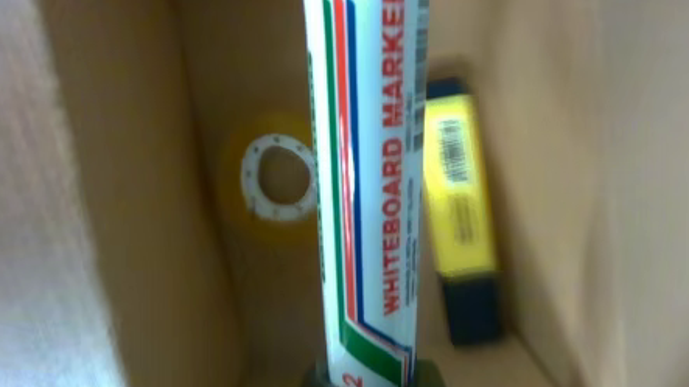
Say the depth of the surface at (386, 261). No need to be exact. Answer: 7 cm
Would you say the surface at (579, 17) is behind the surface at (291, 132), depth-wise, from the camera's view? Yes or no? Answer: No
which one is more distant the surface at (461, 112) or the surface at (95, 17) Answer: The surface at (461, 112)
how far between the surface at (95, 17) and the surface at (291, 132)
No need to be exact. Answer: 9 cm
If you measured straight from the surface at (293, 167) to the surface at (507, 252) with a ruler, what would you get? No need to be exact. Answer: 10 cm
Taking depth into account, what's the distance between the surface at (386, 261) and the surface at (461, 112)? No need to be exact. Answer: 15 cm
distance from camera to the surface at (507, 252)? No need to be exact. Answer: 22 cm
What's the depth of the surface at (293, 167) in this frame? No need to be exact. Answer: 23 cm
